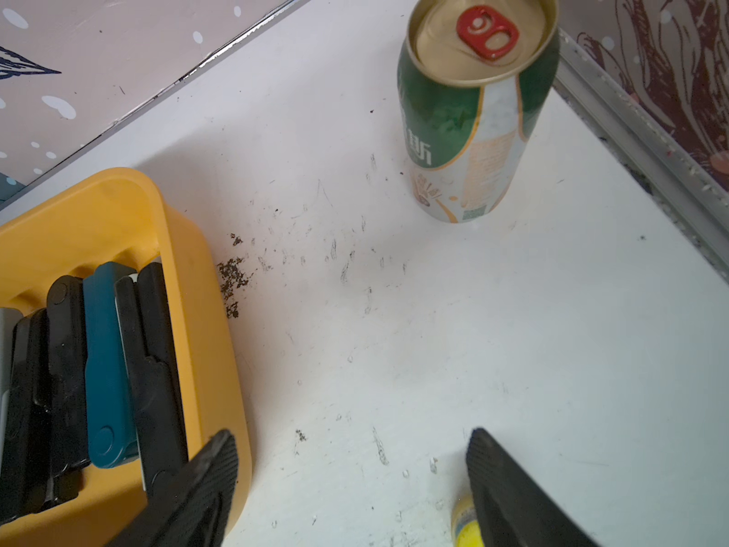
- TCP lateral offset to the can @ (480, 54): right: 4.7 cm
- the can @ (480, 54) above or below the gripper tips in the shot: above
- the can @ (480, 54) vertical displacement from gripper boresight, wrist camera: up: 10.4 cm
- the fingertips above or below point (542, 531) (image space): above
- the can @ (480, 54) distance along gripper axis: 7.5 cm
